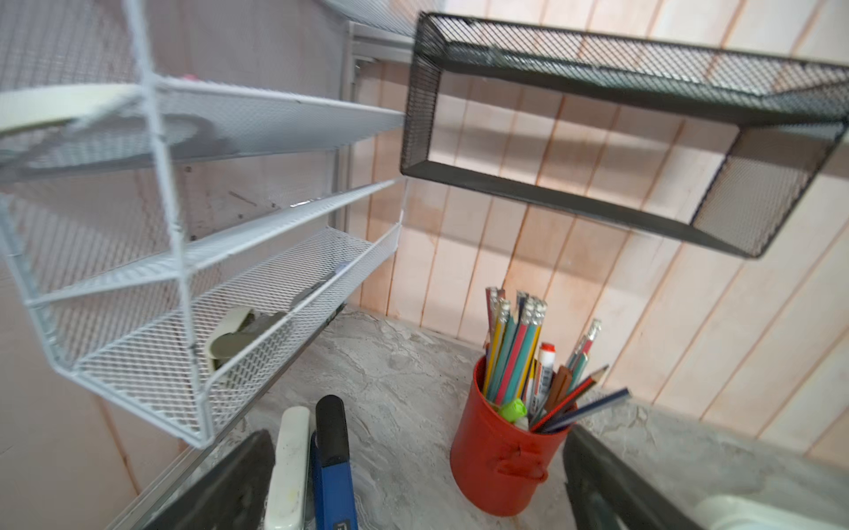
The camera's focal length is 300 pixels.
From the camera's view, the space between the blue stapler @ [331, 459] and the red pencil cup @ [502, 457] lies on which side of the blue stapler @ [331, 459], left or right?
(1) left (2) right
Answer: 2
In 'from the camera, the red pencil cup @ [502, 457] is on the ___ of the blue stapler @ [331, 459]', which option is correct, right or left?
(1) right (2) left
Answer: 1
